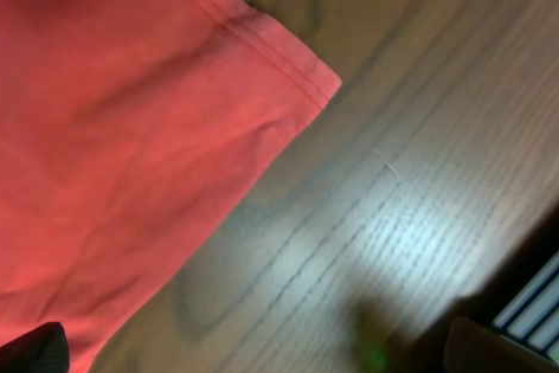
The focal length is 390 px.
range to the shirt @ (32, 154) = 24.0 cm
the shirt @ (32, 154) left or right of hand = left
